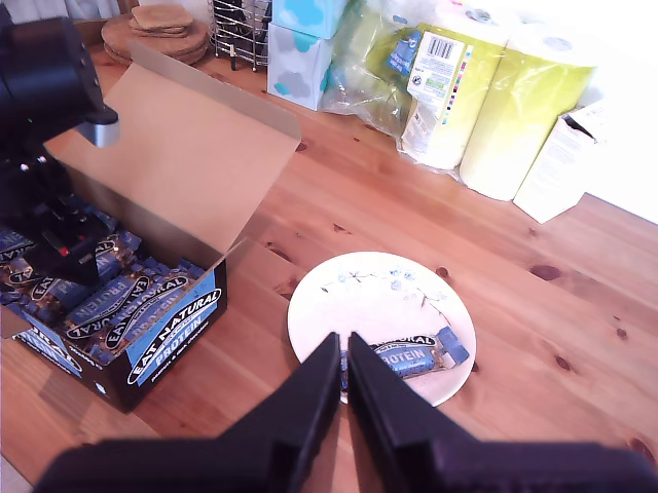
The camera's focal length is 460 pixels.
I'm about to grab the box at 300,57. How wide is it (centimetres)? Close to 10.5 centimetres.
